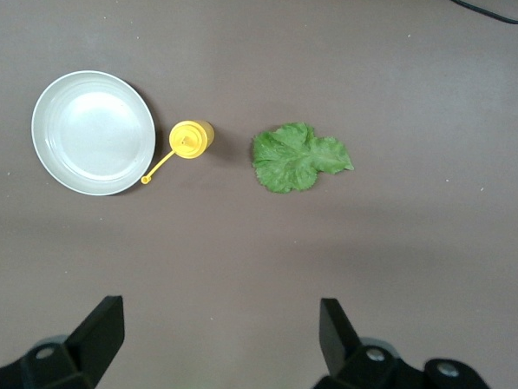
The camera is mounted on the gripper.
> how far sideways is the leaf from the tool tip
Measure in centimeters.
right by 9 centimeters
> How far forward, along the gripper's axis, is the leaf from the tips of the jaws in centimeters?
40 centimeters
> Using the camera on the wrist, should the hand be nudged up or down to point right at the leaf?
up
